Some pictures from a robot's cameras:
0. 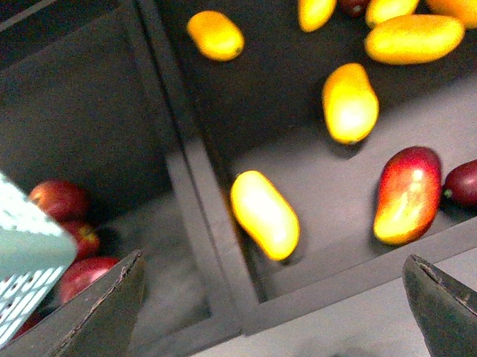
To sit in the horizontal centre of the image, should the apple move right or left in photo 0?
right

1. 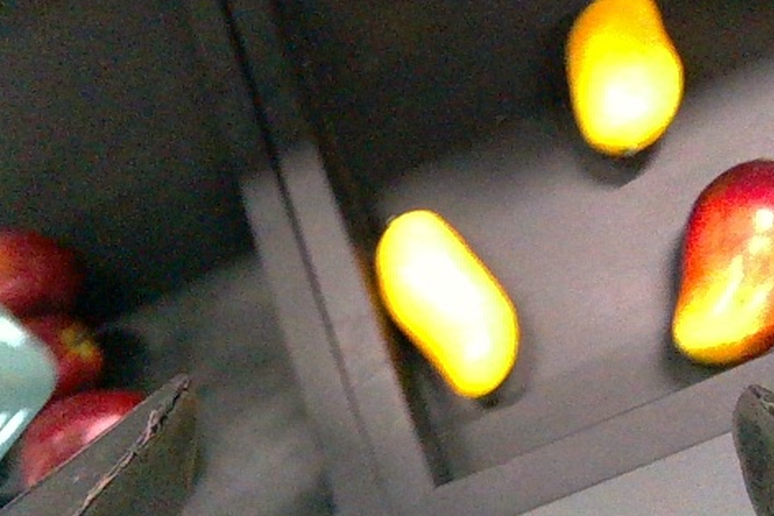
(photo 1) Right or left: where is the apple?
left

